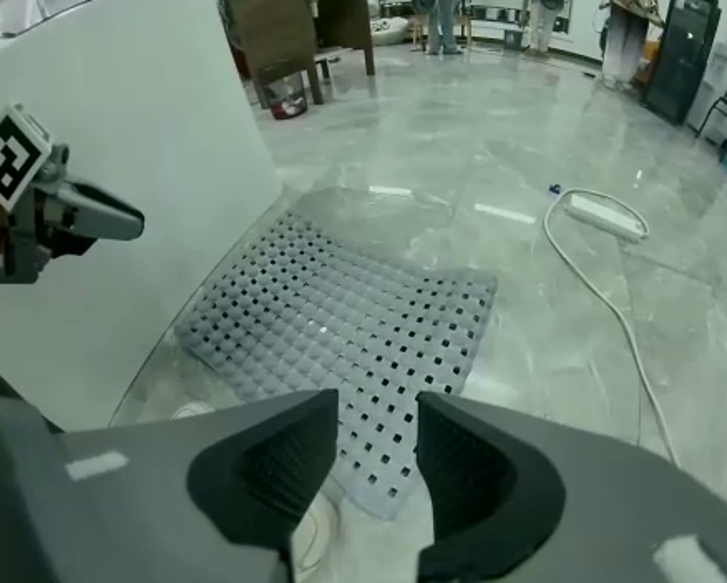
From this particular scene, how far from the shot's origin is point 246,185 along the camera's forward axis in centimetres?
54.2

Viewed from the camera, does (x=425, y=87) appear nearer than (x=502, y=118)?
No

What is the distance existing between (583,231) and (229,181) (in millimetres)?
813

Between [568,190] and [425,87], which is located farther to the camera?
[425,87]

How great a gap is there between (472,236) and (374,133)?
604 millimetres

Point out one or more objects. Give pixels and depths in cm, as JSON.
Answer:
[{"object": "power strip", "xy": [601, 213], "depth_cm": 40.8}, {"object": "mat", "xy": [342, 306], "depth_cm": 42.7}]

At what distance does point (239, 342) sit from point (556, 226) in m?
0.683

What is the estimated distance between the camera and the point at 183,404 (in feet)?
1.208

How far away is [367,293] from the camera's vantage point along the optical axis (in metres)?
0.434

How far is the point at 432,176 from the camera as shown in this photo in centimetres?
60.2

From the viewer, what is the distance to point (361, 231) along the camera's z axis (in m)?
0.526

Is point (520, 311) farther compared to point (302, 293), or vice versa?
point (302, 293)

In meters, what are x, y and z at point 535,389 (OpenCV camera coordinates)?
(0.242, 0.146, 0.300)

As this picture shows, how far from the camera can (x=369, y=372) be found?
35.3cm

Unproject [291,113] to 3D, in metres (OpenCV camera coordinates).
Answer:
(-0.381, -0.888, 1.054)

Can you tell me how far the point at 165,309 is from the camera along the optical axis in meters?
0.444

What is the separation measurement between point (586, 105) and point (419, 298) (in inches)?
65.72

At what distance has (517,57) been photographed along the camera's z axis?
181.0 centimetres
